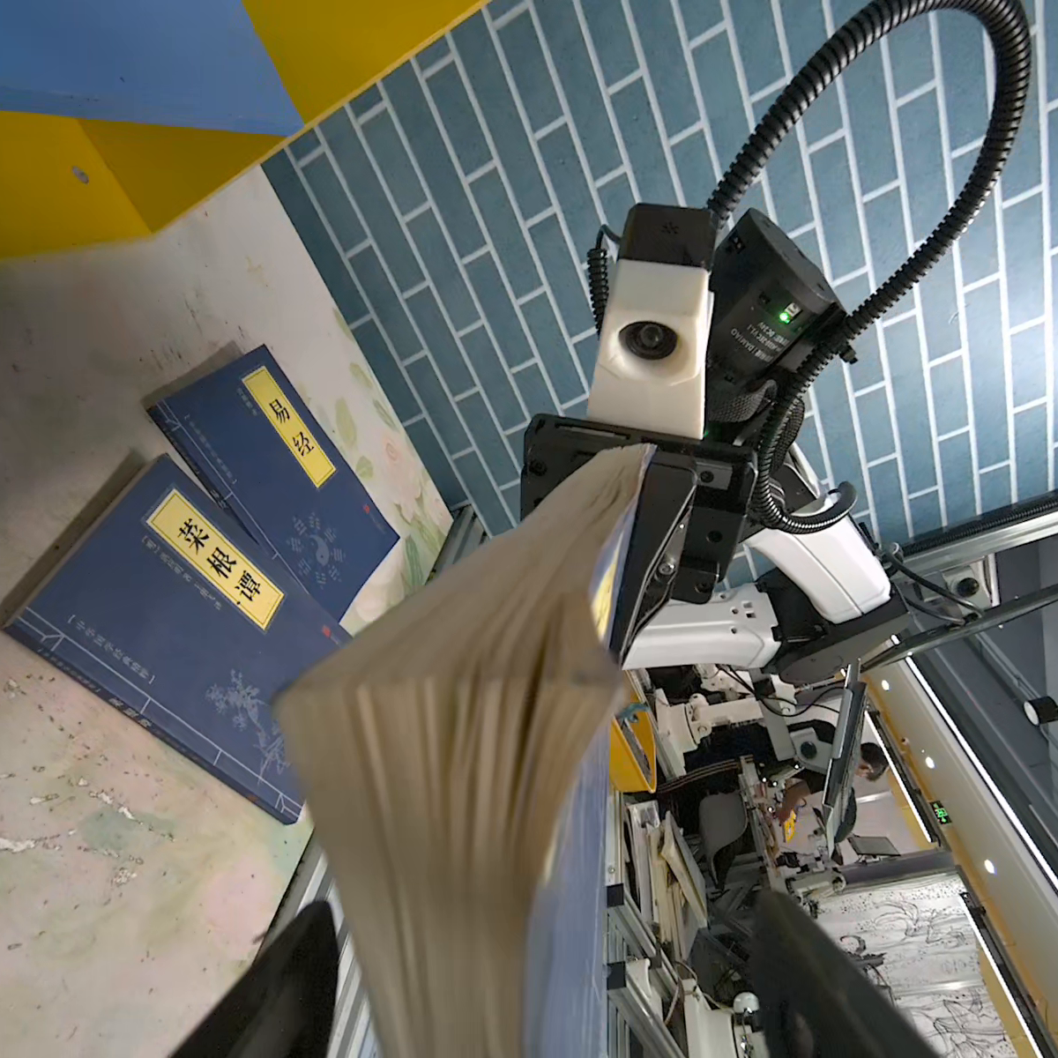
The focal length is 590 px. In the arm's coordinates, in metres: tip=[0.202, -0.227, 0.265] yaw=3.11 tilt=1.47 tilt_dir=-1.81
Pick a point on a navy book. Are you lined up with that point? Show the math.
Navy book: at (170, 614)
Where the gripper would land if lowered straight down: left of the image
Offset right in the image ≈ 0.025 m
Offset up in the image ≈ 0.207 m
Image right, in the arm's axes = (cos(yaw), sin(yaw)) = (cos(3.11), sin(3.11)) = (-1.000, 0.032)
Image up, in the arm's axes = (-sin(yaw), cos(yaw)) = (-0.032, -1.000)
Move = offset right * image right + offset up * image up = 0.025 * (-1.000, 0.032) + 0.207 * (-0.032, -1.000) = (-0.032, -0.206) m
New position = tip + move = (0.202, -0.227) + (-0.032, -0.206) = (0.170, -0.433) m
Length of the move = sqrt((-0.032)^2 + (-0.206)^2) = 0.208 m
Lined up (within 0.02 m)? 0.208 >= 0.02, so no
